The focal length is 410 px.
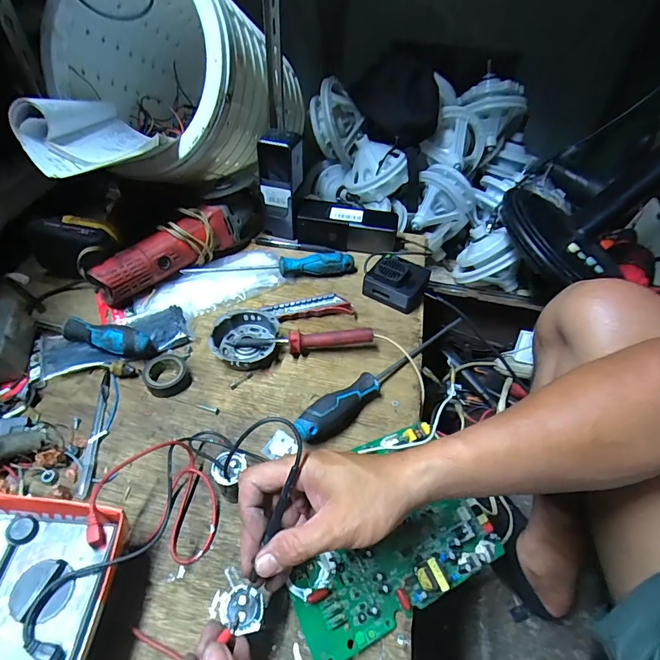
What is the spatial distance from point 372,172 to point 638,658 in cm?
78.4

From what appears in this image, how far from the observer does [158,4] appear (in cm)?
65.3

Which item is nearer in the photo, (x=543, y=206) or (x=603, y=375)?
(x=603, y=375)

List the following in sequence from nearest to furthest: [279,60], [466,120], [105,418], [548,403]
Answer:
[548,403]
[105,418]
[279,60]
[466,120]

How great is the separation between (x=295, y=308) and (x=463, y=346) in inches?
15.14

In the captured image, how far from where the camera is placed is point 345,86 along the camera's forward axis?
84.3 centimetres

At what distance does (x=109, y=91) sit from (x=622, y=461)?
0.848 m

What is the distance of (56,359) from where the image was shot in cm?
50.2

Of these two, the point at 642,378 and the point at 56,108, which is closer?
the point at 642,378

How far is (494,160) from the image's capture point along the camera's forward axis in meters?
0.918

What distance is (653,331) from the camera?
386mm

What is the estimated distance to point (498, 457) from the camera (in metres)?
0.317

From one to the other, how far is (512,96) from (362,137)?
1.024 ft

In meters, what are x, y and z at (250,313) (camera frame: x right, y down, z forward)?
(-0.105, -0.022, 0.546)

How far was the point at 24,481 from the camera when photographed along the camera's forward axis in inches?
15.96

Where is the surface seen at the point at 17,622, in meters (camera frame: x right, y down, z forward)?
(-0.217, 0.203, 0.287)

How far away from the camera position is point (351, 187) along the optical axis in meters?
0.862

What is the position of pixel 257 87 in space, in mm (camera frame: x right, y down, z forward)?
(-104, -348, 594)

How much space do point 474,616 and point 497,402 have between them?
13.01 inches

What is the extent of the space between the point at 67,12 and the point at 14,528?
636mm

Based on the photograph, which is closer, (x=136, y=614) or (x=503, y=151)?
(x=136, y=614)

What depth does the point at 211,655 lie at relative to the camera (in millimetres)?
270

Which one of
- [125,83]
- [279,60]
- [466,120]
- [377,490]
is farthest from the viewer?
[466,120]
